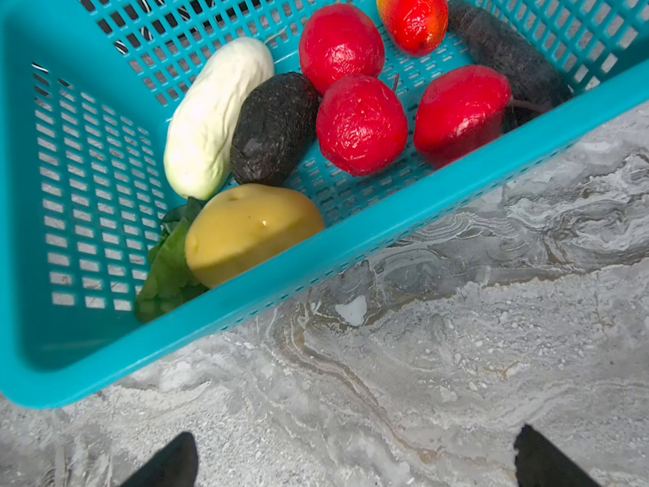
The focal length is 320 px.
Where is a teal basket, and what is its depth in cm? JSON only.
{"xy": [94, 56], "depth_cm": 23.4}
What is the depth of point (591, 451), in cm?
17.4
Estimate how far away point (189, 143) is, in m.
0.219
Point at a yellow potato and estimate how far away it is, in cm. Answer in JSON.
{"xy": [254, 221], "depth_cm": 18.3}
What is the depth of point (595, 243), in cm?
20.6
